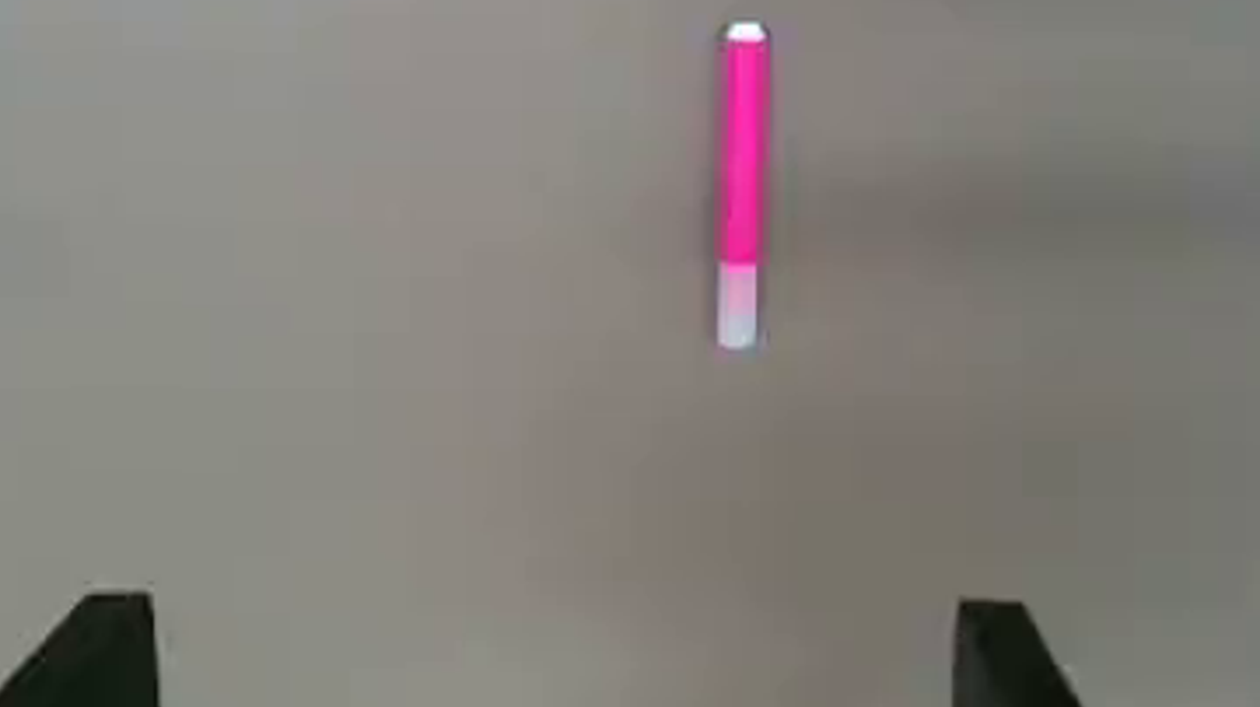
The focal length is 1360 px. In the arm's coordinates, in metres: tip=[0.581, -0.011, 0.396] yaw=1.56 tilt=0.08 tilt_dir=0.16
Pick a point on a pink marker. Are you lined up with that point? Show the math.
Pink marker: pixel (743, 162)
Going straight down, the gripper lands at: (618, 102)
Offset right in the image ≈ 0.050 m
Offset up in the image ≈ -0.022 m
Image right, in the arm's axes = (cos(yaw), sin(yaw)) = (cos(1.56), sin(1.56)) = (0.011, 1.000)
Image up, in the arm's axes = (-sin(yaw), cos(yaw)) = (-1.000, 0.011)
Move = offset right × image right + offset up × image up = 0.050 × (0.011, 1.000) + (-0.022) × (-1.000, 0.011) = (0.023, 0.050) m
Goal = tip + move = (0.581, -0.011) + (0.023, 0.050) = (0.604, 0.039) m
Distance to move = √(0.023² + 0.050²) = 0.055 m
Lined up (within 0.02 m)? 0.055 ≥ 0.02, so no
